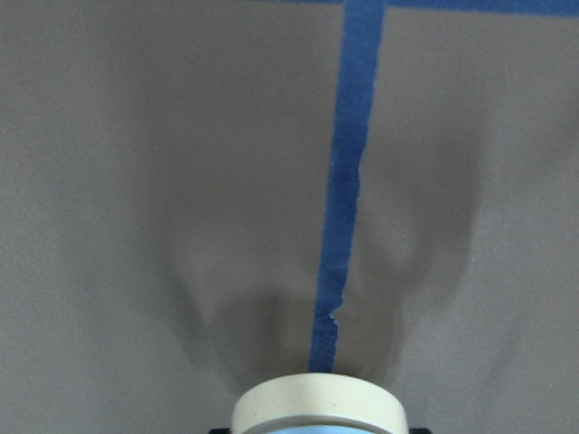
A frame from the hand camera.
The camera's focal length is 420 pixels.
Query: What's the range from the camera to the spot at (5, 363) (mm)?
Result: 187 millimetres
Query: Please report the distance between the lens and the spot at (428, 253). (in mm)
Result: 141 millimetres
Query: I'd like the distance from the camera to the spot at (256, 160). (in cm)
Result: 12.9 centimetres
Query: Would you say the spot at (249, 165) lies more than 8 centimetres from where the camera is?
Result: Yep
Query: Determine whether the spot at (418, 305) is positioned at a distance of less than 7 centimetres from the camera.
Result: Nope
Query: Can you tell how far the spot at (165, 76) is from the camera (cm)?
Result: 11.9 centimetres
